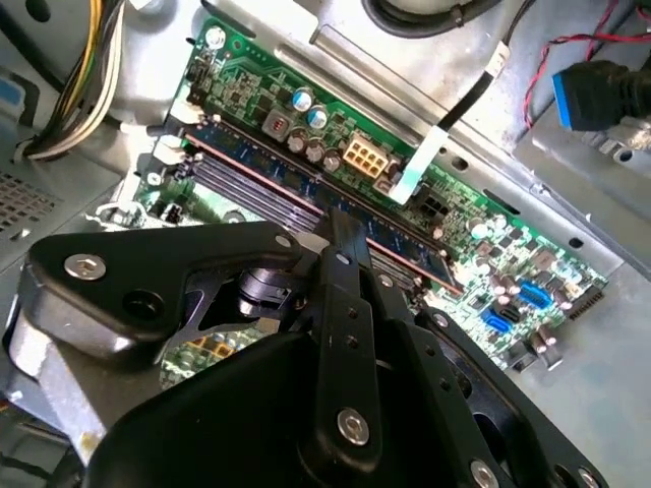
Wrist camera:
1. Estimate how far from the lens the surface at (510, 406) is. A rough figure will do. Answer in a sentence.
From the viewpoint of this photo, the surface at (510, 406) is 4 inches away.
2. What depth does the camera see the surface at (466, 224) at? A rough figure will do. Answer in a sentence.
The distance between the lens and the surface at (466, 224) is 8 inches.
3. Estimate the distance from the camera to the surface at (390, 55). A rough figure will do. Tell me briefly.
The depth at the surface at (390, 55) is 7 inches.
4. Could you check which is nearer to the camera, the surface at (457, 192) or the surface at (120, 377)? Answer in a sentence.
Between the surface at (457, 192) and the surface at (120, 377), the one closer to the camera is the surface at (120, 377).
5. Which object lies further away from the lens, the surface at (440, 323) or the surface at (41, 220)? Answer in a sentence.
Between the surface at (440, 323) and the surface at (41, 220), the greater distance from the camera belongs to the surface at (41, 220).
